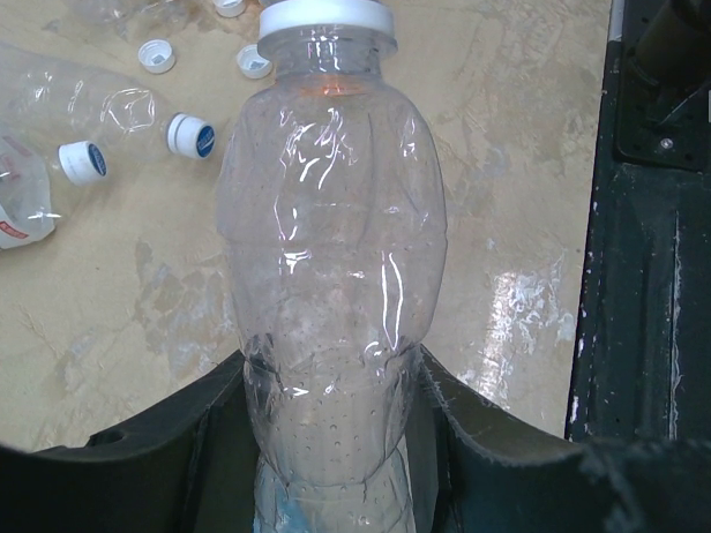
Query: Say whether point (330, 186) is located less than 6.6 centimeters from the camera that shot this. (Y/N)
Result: N.
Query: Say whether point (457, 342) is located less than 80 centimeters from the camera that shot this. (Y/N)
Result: Y.
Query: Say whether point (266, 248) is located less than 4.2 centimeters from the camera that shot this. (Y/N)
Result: N.
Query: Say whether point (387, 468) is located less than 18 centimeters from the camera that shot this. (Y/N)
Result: Y.
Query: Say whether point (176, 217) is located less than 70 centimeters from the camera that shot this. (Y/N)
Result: Y.
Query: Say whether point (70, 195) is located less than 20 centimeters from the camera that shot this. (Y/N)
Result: N.
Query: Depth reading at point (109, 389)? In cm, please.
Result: 31.3 centimeters.
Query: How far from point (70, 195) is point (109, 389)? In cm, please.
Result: 16.7 centimeters.
